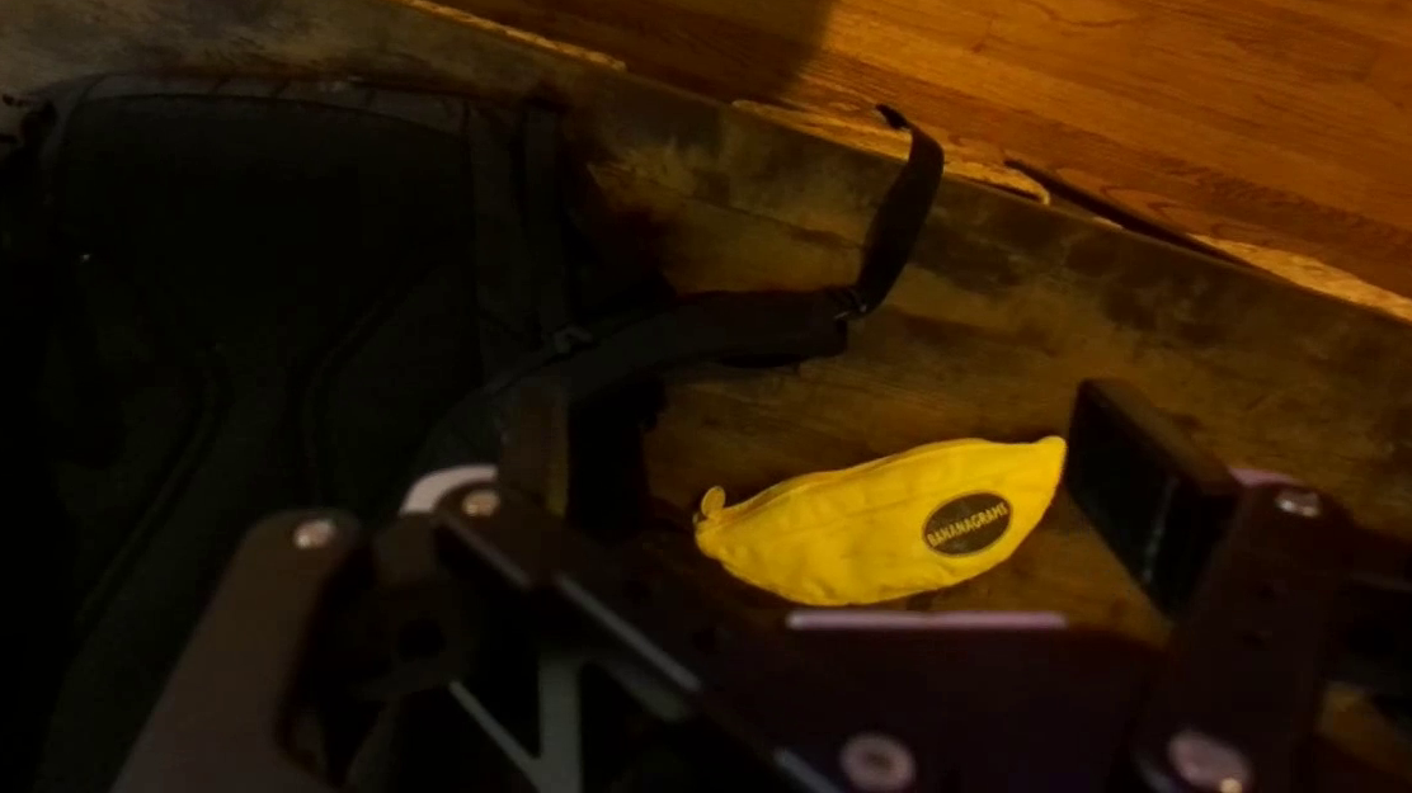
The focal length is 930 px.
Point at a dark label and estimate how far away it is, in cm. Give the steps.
Position in the image: (966, 524)
Edges: (923, 532), (1009, 517)
Size in the image = sqrt((1009 - 923)^2 + (532 - 517)^2) = 87 px
Actual size: about 4.8 cm
Depth = focal length * actual size / size in the image = 930 * 4.8 / 87 = 51.3 cm
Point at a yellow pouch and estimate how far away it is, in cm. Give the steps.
Position in the image: (876, 530)
Edges: (874, 461), (901, 595)
Size in the image = sqrt((901 - 874)^2 + (595 - 461)^2) = 137 px
Actual size: about 7.5 cm
Depth = focal length * actual size / size in the image = 930 * 7.5 / 137 = 50.9 cm
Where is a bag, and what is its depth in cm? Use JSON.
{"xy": [205, 308], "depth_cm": 45.4}
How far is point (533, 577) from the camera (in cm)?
9.5
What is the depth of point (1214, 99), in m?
1.187
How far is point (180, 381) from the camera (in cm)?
45.1
